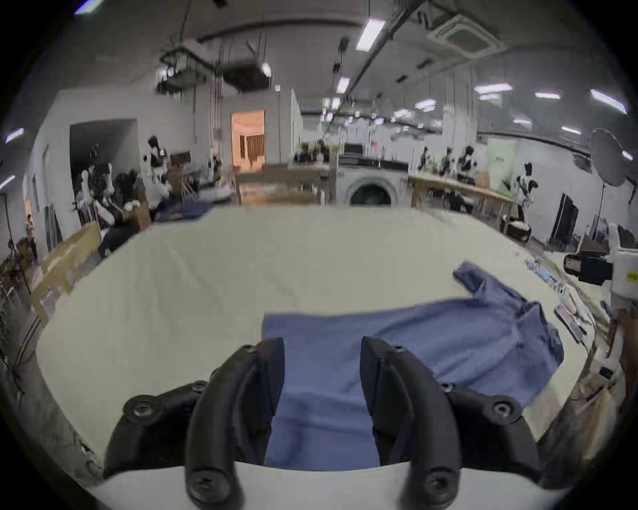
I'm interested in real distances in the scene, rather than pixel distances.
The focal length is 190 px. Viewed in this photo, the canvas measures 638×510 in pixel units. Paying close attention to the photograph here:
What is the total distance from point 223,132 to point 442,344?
23.004 feet

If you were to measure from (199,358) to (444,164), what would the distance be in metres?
6.216

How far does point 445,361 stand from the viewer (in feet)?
0.752

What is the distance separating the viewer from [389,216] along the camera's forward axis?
2.835 feet

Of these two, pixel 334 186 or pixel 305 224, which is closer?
pixel 305 224

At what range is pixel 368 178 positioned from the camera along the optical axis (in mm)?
1343

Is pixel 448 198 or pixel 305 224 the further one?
pixel 448 198

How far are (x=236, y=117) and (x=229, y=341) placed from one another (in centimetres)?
706.5

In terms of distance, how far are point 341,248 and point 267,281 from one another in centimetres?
24.6

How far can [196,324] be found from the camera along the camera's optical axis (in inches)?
11.18

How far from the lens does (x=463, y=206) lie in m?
3.390

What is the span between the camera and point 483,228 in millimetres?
836

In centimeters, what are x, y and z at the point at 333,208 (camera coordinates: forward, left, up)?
(96.1, -7.5, 24.7)

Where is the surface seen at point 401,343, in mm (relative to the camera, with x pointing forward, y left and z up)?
(271, -135, -144)

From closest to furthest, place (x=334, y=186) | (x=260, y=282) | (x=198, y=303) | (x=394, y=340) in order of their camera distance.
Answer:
1. (x=394, y=340)
2. (x=198, y=303)
3. (x=260, y=282)
4. (x=334, y=186)

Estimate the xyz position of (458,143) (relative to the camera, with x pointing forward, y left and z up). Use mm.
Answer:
(4454, -4645, 3728)

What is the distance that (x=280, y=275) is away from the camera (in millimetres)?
434

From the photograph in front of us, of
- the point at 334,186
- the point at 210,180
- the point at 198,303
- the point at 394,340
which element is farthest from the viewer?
the point at 210,180

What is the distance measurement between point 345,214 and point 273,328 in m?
0.668

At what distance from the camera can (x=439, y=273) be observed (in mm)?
450

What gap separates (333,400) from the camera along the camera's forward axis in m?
0.193

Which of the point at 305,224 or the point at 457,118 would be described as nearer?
the point at 305,224

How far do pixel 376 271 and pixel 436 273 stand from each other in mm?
179
